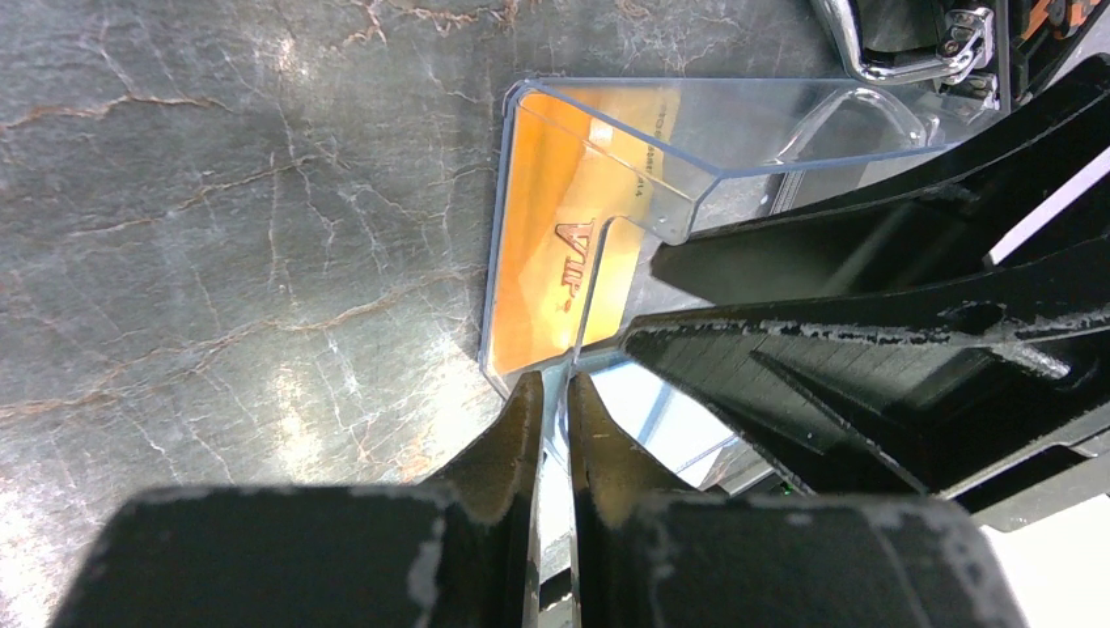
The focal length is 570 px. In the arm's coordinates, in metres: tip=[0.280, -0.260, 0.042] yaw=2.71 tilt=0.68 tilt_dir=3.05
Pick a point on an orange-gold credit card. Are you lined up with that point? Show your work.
Orange-gold credit card: pixel (580, 160)
Going straight down, the gripper lands at: (485, 318)
Offset right in the picture ≈ 0.032 m
Offset up in the picture ≈ 0.042 m
Picture right, in the arm's axes = (cos(yaw), sin(yaw)) = (cos(2.71), sin(2.71)) = (-0.908, 0.418)
Picture up, in the arm's axes = (-sin(yaw), cos(yaw)) = (-0.418, -0.908)
Move = offset right · picture right + offset up · picture up = 0.032 · (-0.908, 0.418) + 0.042 · (-0.418, -0.908) = (-0.047, -0.025) m
New position = tip + move = (0.280, -0.260) + (-0.047, -0.025) = (0.233, -0.285) m
Distance to move = √((-0.047)² + (-0.025)²) = 0.053 m
Lined up (within 0.02 m)? 0.053 ≥ 0.02, so no
